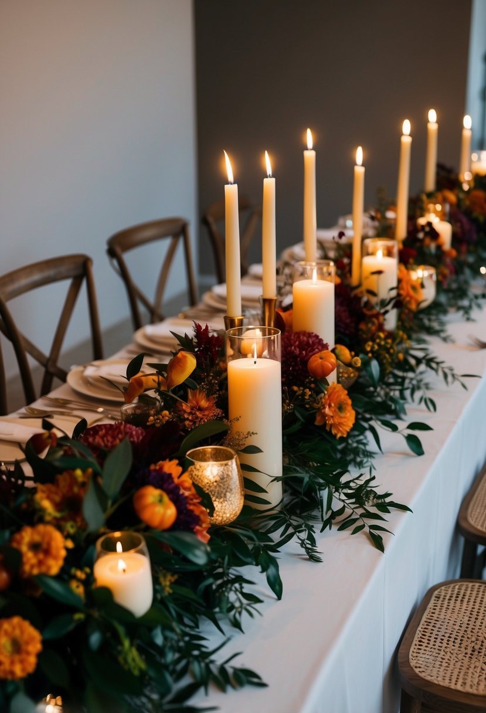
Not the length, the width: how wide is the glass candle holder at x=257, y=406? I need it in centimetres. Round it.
about 6 centimetres
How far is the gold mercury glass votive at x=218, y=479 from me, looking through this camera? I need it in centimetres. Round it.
about 140 centimetres
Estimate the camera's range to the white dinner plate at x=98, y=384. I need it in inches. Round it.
about 78 inches
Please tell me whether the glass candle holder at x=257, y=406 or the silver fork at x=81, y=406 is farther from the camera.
the silver fork
